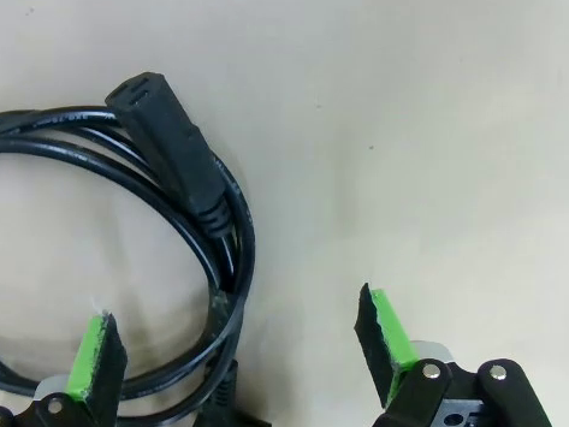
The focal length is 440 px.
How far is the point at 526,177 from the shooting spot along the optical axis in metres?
0.178

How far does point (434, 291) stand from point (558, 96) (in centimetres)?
10.7

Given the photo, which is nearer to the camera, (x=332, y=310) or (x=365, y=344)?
(x=365, y=344)

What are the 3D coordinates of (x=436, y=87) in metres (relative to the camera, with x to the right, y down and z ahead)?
(0.059, -0.048, 0.157)

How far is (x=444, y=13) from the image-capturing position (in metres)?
0.146

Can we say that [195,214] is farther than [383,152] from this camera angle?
No

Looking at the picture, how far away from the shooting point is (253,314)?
0.182 metres

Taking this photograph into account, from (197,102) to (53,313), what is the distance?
11.2 centimetres

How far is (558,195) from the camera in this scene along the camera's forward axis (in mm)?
185

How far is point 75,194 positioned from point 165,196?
0.041 meters

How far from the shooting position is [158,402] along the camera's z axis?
0.196m

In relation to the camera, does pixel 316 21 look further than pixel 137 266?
No

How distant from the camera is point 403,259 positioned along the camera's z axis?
0.183 m

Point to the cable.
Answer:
[67, 248]

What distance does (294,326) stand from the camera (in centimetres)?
18.8

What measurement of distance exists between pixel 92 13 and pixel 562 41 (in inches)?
7.59

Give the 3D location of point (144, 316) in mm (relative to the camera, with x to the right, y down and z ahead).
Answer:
(-59, 44, 176)

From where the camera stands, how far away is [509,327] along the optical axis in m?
0.211
